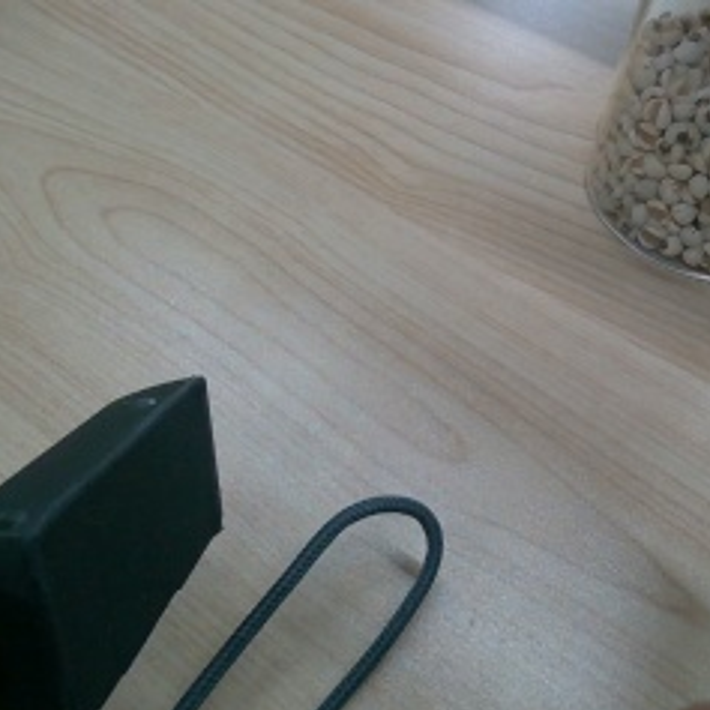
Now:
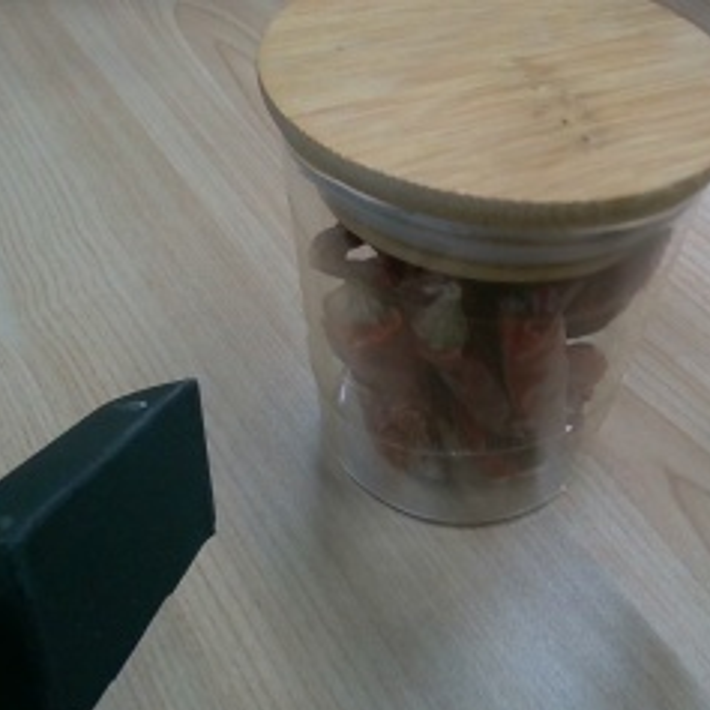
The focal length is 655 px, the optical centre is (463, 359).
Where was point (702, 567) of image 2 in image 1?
[0, 104]
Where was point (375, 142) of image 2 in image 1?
out of view
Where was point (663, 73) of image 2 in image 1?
out of view
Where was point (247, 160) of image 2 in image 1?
out of view
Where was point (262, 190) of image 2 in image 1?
out of view
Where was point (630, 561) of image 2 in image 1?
out of view
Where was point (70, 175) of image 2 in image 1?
out of view
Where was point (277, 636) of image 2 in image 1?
out of view
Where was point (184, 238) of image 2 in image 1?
out of view
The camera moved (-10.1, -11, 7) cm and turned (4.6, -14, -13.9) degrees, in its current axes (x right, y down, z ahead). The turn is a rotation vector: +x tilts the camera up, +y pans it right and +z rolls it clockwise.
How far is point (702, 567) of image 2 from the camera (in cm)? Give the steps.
Match in image 1: (0, 104)
Lens distortion: small
With the camera's turn undone = (0, 104) rotated by (-4.6, 14, 13.9) degrees = (272, 117)
Disparity in y = 117 − 567 = -450 px
Pixels from centre = 117 − 359 = -242 px
Depth = (focal length × move down − pixels from centre × move ahead) / disparity = (655 × (-11) − (-242) × 7) / (-450) = (-7205 − (-1694)) / (-450) = -5511 / (-450) = 12.2 cm
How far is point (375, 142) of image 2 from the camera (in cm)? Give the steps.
Match in image 1: out of view, so can't triangulate
Depth by eye ≈ 7.2 cm
